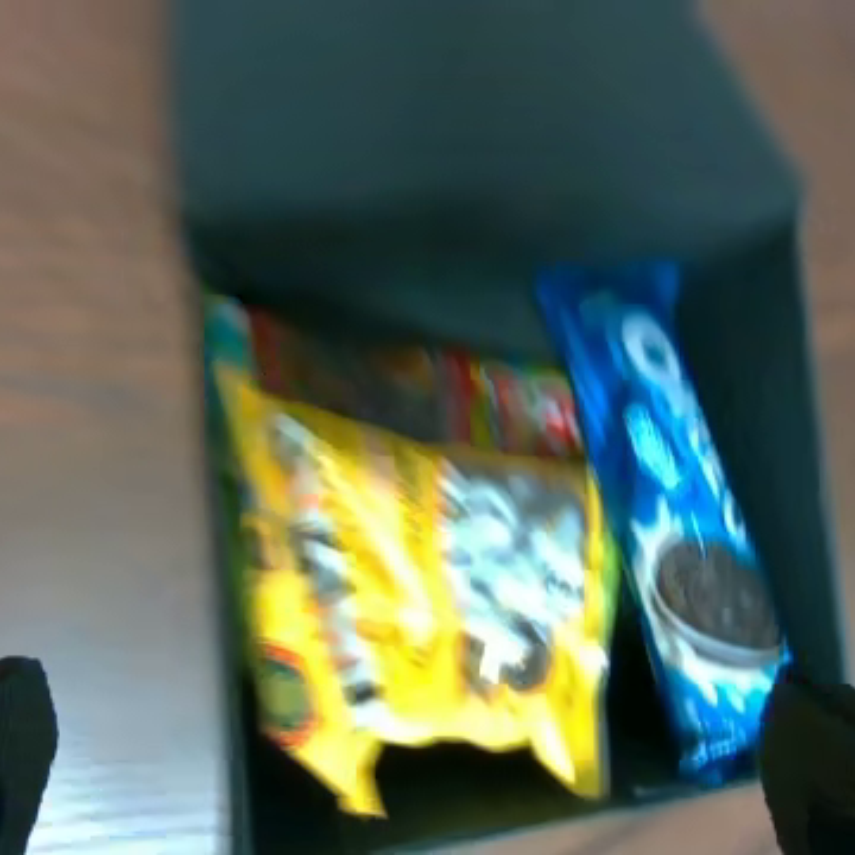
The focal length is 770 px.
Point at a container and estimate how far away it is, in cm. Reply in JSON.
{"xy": [433, 146], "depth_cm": 23.4}
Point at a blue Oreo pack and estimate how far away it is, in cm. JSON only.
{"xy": [609, 307], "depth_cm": 28.8}
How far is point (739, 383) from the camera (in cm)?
27.8
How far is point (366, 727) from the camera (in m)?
0.20
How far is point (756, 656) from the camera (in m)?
0.24
